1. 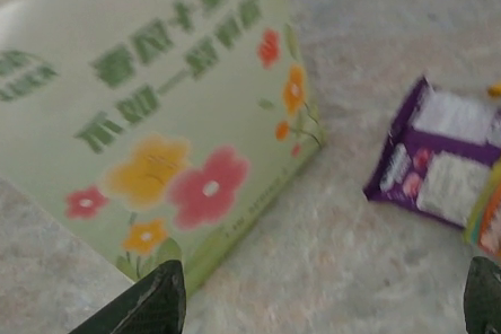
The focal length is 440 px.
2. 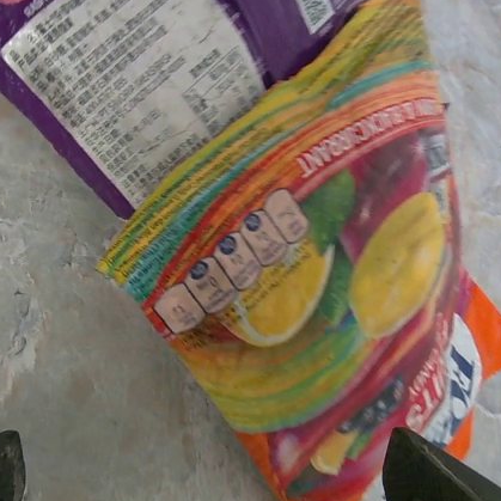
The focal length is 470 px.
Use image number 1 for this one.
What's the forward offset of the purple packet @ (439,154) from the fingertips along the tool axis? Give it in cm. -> I'd say 24.5 cm.
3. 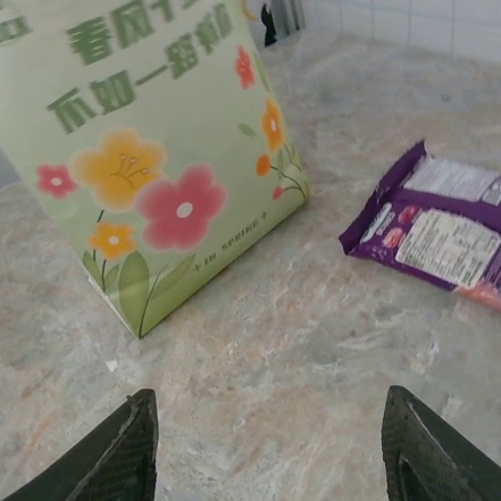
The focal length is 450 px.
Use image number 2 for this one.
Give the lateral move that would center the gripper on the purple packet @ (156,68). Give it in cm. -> 1.2 cm to the left, roughly.
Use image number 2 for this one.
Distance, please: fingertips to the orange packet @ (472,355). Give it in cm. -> I estimate 14.8 cm.
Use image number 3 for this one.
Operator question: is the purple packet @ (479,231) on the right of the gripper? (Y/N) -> Y
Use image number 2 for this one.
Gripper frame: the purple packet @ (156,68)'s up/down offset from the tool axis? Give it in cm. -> Target offset 7.0 cm up.
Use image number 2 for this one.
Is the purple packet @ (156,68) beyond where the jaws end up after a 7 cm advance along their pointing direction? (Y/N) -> N
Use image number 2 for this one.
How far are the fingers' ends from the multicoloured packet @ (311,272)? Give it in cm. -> Close to 4.8 cm.
